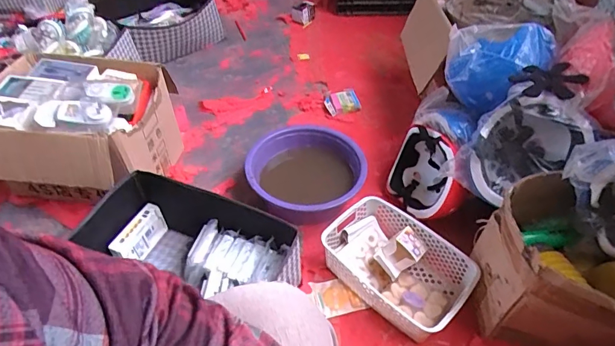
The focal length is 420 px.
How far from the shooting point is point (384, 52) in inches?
59.43

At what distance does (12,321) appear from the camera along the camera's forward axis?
0.622 feet

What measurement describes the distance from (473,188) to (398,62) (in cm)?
67.8

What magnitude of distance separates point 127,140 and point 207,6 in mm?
773

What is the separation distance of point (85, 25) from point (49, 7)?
881mm

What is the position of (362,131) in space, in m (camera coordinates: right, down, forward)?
(0.173, -0.133, 1.332)

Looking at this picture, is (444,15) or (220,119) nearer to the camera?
(444,15)

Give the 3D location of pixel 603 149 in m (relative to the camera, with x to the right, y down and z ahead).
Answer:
(0.442, -0.035, 0.627)

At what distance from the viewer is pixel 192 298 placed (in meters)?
0.331

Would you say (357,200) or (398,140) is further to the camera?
(398,140)

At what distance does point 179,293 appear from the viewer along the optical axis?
1.032ft

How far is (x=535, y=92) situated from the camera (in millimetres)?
773

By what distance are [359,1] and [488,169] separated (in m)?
1.094

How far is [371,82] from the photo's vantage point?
1447mm

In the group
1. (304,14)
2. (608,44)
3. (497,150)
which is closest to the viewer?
(608,44)

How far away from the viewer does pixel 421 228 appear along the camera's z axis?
0.925 m

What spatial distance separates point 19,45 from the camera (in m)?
1.532

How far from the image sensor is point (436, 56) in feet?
4.107

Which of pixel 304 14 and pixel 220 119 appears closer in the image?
pixel 220 119

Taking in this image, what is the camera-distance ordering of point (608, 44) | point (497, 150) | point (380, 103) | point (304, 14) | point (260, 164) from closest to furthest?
1. point (608, 44)
2. point (497, 150)
3. point (260, 164)
4. point (380, 103)
5. point (304, 14)

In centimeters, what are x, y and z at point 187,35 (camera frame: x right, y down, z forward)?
(-47.1, -54.2, 165.2)

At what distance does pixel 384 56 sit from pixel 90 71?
3.088 feet

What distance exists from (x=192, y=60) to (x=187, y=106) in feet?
1.243
